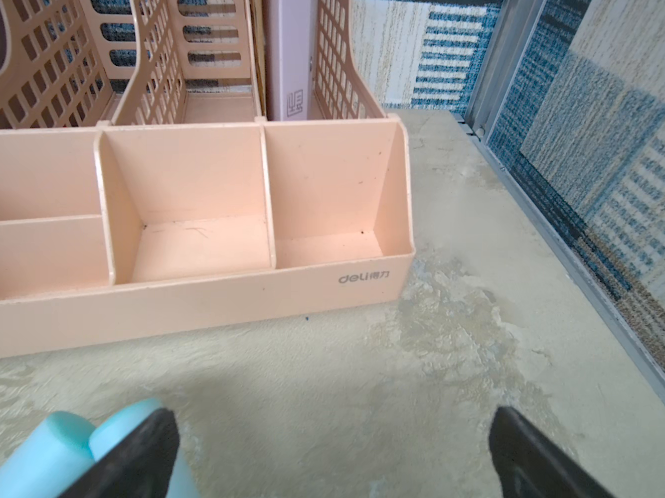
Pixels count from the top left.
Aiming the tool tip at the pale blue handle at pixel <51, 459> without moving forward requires 0.103 metres to the left and 0.032 metres down.
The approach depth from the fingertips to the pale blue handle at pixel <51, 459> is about 0.013 metres.
